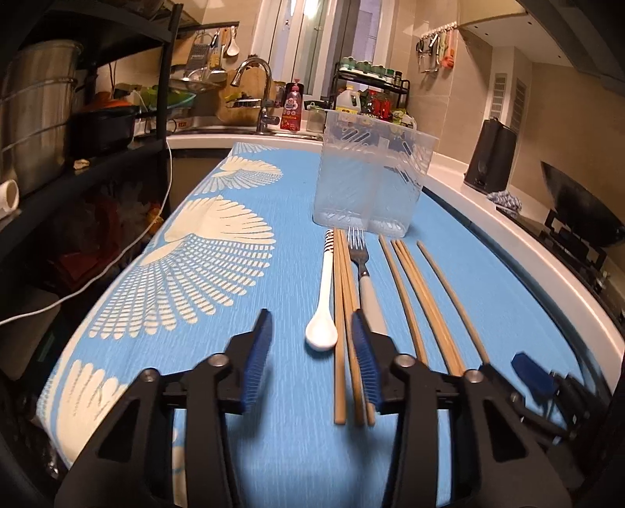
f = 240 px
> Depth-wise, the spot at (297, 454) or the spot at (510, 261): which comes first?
The spot at (297, 454).
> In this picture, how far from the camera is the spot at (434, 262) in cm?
Approximately 28.6 cm.
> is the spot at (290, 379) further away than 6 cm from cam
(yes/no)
Yes.
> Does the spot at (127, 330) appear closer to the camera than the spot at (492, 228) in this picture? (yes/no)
Yes.
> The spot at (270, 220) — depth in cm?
Approximately 31.6 cm.
